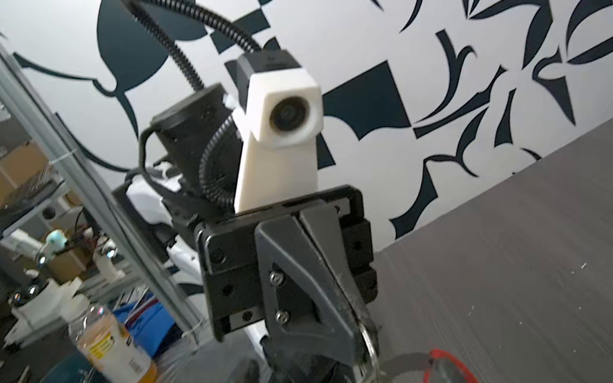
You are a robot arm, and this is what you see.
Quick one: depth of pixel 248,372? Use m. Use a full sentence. Pixel 248,372 lies at roughly 0.094m from the camera.
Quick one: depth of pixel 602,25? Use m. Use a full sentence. Pixel 602,25 lies at roughly 0.714m from the camera.
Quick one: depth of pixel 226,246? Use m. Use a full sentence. Pixel 226,246 lies at roughly 0.214m from the camera.
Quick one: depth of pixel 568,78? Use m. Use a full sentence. Pixel 568,78 lies at roughly 0.750m from the camera.
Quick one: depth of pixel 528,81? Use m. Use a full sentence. Pixel 528,81 lies at roughly 0.746m from the camera.
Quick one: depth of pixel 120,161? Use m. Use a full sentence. Pixel 120,161 lies at roughly 0.725m from the camera.
